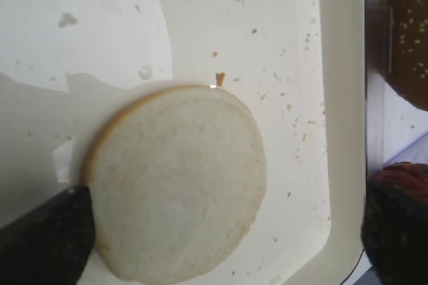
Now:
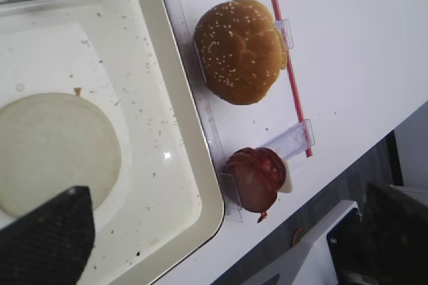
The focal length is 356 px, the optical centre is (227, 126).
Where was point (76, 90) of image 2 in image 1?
[218, 76]
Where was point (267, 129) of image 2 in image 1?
[412, 127]
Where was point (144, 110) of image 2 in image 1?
[293, 106]
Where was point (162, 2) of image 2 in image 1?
out of view
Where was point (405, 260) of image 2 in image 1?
on the gripper
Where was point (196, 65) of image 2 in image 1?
[382, 45]
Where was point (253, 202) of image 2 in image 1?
hidden
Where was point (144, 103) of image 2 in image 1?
[294, 96]
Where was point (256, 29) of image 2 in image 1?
out of view
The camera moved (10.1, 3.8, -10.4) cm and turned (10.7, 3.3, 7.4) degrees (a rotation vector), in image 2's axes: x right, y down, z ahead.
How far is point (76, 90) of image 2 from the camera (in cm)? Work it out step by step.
Match in image 1: (218, 76)
Lens distortion: small
With the camera's turn undone = (218, 76) rotated by (-10.7, -3.3, -7.4) degrees = (196, 145)
Parallax in x = 196 - 76 = 120 px
Pixels from centre = 196 - 227 = -31 px
Depth = (focal length * move right - pixels from centre * move ahead) / parallax = (356 * 10.1 - (-31) * (-10.4)) / 120 = (3595.6 - 322.4) / 120 = 3273.2 / 120 = 27.3 cm
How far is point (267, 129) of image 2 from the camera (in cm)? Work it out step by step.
Match in image 1: (412, 127)
Lens distortion: small
With the camera's turn undone = (412, 127) rotated by (-10.7, -3.3, -7.4) degrees = (392, 171)
Parallax in x = 392 - 267 = 125 px
Pixels from centre = 392 - 227 = 165 px
Depth = (focal length * move right - pixels from centre * move ahead) / parallax = (356 * 10.1 - 165 * (-10.4)) / 125 = (3595.6 - (-1716)) / 125 = 5311.6 / 125 = 42.5 cm
